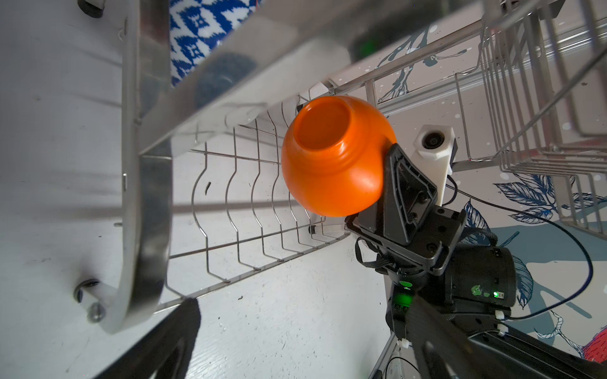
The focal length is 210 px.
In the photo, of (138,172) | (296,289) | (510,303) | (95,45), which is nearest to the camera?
(138,172)

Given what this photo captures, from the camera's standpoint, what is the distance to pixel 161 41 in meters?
0.089

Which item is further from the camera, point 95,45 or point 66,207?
point 95,45

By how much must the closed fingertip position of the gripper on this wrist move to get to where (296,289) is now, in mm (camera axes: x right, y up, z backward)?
(-10, -112, -262)

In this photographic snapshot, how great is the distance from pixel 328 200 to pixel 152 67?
0.134 meters

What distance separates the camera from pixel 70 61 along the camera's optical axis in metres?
0.172

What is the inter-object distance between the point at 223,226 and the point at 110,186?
11.4 centimetres

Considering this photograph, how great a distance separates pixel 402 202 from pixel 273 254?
212mm

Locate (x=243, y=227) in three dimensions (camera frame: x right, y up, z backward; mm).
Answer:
(-79, -53, -285)

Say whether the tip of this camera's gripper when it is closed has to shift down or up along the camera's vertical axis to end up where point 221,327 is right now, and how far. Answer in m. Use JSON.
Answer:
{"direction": "down", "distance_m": 0.103}

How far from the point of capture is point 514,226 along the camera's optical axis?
0.581m

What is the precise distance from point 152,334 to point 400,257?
0.194 meters

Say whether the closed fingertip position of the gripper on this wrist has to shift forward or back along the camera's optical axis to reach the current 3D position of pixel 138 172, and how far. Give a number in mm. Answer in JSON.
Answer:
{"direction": "back", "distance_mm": 19}

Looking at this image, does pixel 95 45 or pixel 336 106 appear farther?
pixel 95 45

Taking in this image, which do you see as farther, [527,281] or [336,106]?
[527,281]

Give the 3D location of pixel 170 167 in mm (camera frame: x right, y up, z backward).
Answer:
(-52, 6, -84)

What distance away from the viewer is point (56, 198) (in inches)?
6.15

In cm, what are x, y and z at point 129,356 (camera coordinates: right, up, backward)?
(-5.1, -4.8, -6.3)

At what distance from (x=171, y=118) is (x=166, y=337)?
6.8 cm

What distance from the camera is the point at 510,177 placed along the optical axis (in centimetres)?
59.1

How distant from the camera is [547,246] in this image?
543mm

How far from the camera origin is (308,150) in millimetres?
162

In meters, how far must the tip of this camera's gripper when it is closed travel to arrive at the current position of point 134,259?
0.067

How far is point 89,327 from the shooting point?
0.529 ft

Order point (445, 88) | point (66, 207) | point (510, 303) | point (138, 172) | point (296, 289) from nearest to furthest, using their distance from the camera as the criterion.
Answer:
1. point (138, 172)
2. point (66, 207)
3. point (510, 303)
4. point (296, 289)
5. point (445, 88)

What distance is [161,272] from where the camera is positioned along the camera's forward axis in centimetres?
8.4

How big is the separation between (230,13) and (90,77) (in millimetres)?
146
